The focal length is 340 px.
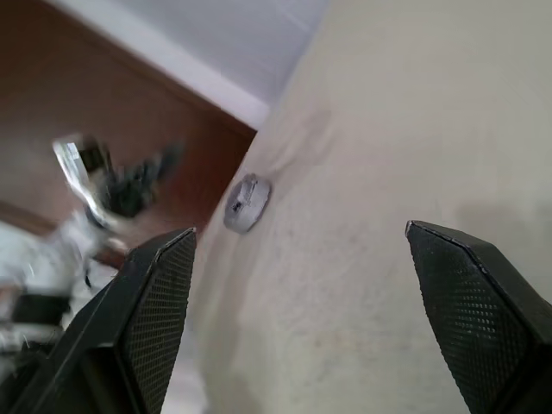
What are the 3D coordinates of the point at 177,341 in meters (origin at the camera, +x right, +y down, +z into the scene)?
(-0.024, 0.034, 0.085)

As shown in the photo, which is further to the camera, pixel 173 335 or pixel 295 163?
pixel 295 163

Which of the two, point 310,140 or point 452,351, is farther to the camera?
point 310,140

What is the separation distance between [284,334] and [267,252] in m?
0.135

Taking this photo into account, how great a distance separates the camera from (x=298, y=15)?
2.626 feet

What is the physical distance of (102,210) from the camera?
1.330 ft

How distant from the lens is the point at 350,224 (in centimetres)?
29.9

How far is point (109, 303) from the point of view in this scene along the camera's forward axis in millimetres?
65

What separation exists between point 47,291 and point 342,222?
369 mm

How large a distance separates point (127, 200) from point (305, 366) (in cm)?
28.0

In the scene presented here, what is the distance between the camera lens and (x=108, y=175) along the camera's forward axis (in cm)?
40.7

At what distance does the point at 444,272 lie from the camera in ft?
0.276

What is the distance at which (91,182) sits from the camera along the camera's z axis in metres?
0.398

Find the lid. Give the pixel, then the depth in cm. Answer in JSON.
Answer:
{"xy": [247, 203], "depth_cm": 51.0}

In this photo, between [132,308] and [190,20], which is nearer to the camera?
[132,308]

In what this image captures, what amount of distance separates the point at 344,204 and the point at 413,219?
9.4 cm

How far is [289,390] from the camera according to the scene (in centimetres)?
26.7

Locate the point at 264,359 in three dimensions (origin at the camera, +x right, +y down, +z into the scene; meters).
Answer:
(-0.006, 0.144, 0.320)
